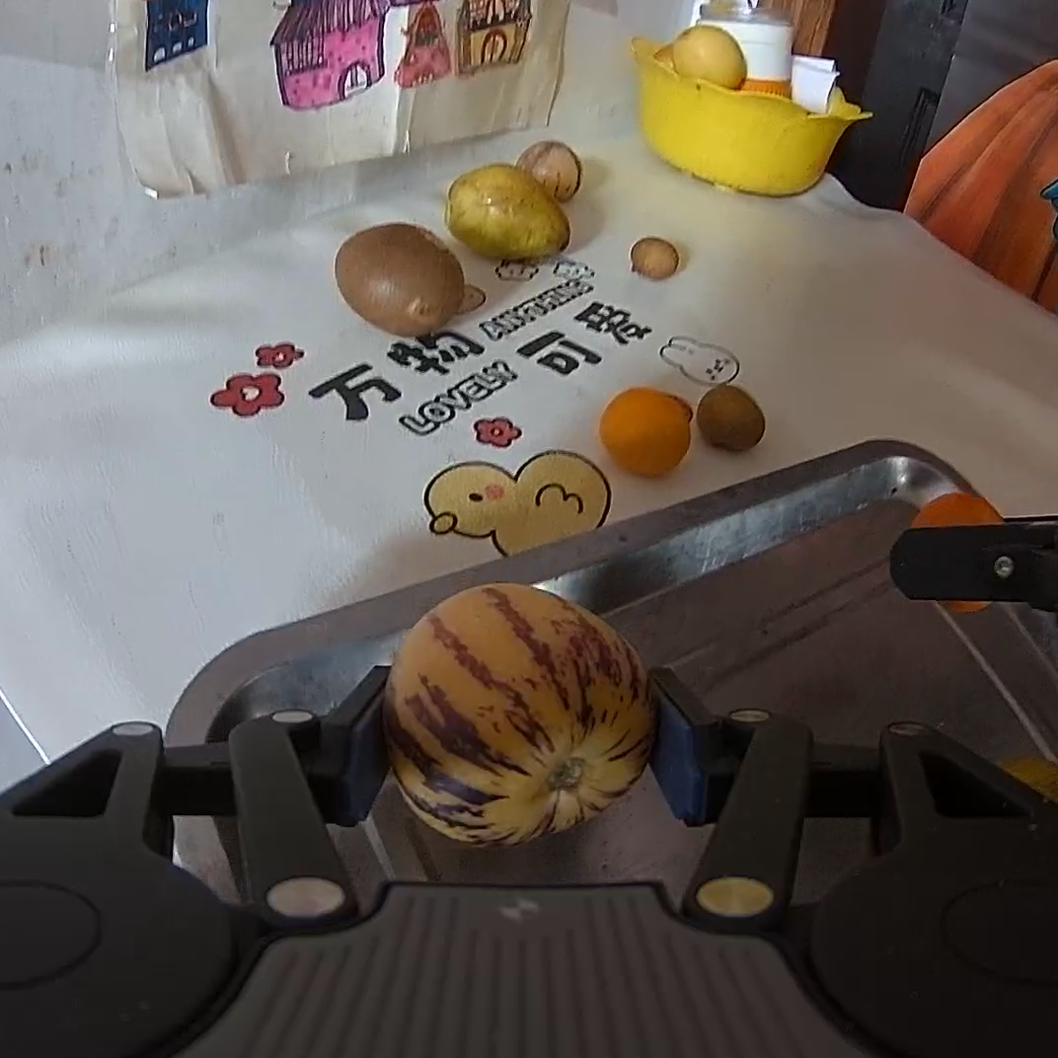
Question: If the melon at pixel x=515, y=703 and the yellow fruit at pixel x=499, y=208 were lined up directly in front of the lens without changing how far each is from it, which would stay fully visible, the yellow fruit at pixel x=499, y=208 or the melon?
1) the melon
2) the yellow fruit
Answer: 1

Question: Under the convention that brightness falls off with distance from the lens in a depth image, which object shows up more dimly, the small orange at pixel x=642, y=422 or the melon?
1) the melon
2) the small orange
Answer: 2

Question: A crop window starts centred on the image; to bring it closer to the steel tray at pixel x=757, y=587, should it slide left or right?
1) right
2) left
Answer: 1

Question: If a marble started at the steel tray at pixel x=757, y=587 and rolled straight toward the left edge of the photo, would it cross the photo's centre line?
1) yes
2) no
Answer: 1

